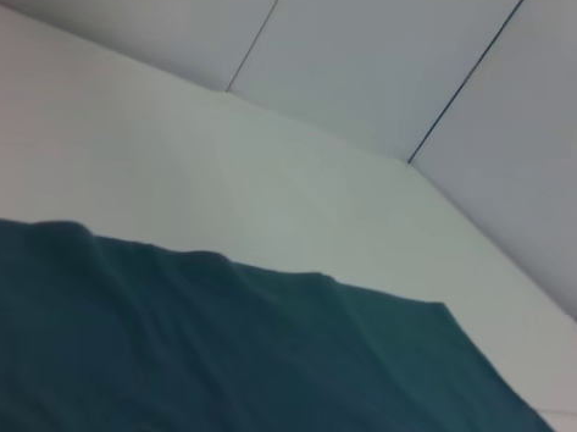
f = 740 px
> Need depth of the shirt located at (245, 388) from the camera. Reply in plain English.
Roughly 0.457 meters.
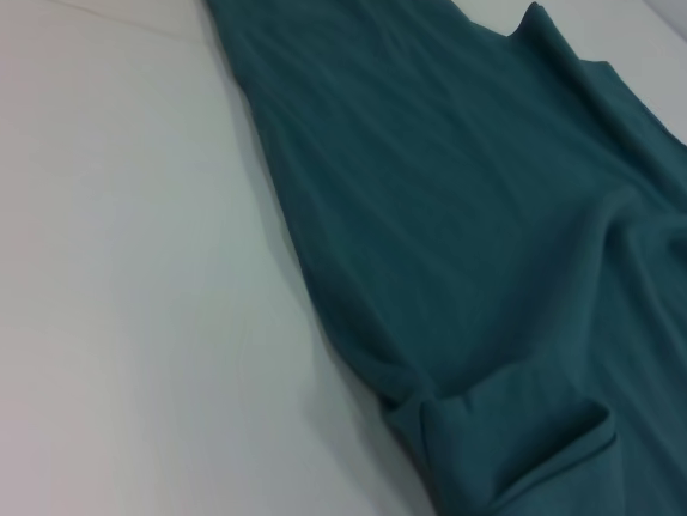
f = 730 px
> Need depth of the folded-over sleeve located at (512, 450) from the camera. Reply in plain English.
Roughly 0.247 meters.
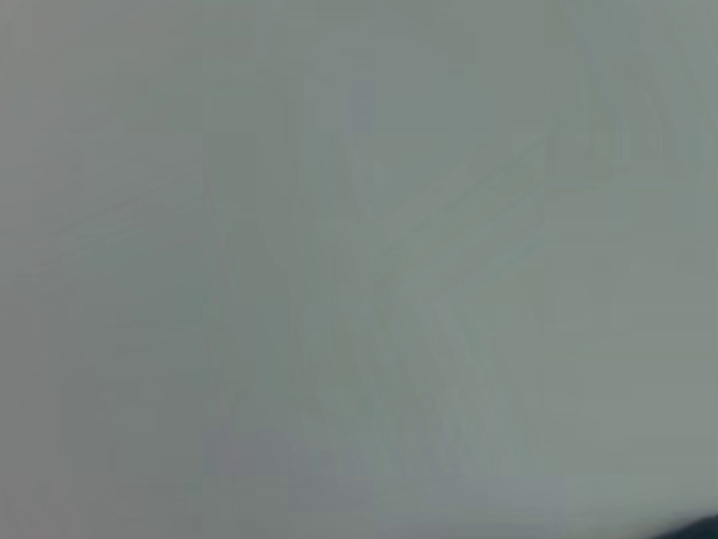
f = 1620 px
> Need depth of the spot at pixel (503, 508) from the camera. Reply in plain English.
Roughly 0.279 meters.
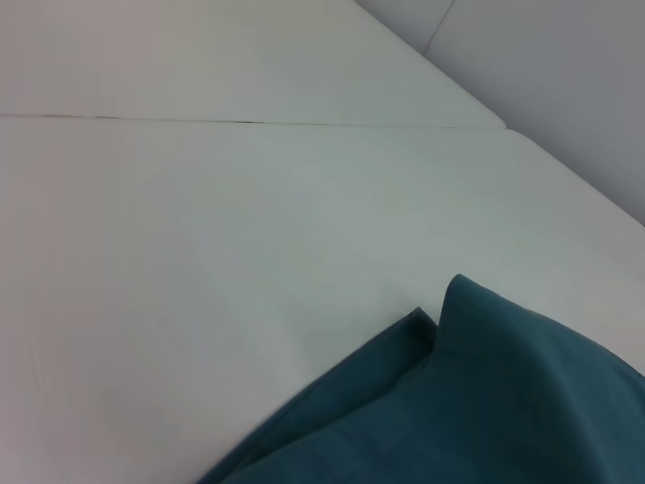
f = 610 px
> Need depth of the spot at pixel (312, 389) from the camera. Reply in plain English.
Roughly 0.269 meters.
